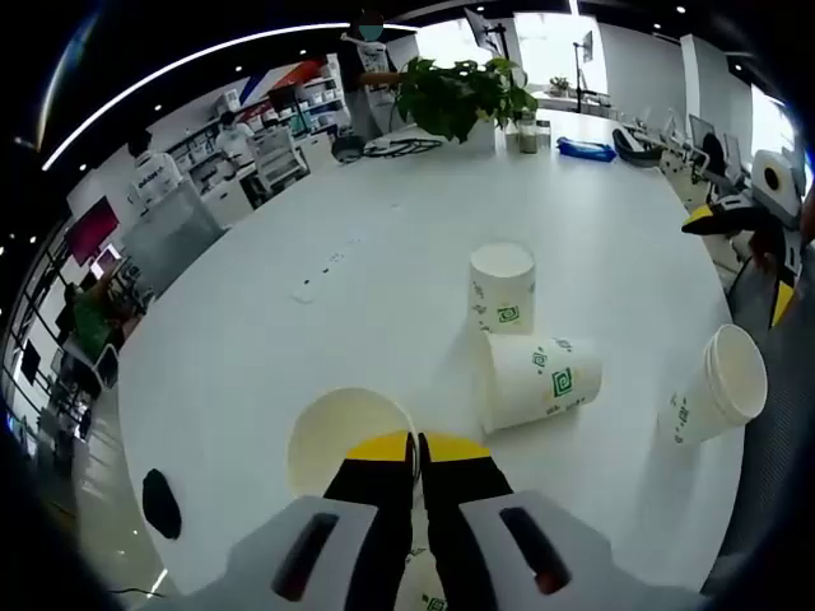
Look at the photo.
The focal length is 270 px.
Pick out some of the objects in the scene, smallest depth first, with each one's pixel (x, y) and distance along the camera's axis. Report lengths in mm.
- blue plastic packet: [605, 153], 516 mm
- green potted plant: [448, 103], 519 mm
- small glass jar: [527, 129], 577 mm
- black cable: [397, 148], 857 mm
- office chair: [275, 155], 2227 mm

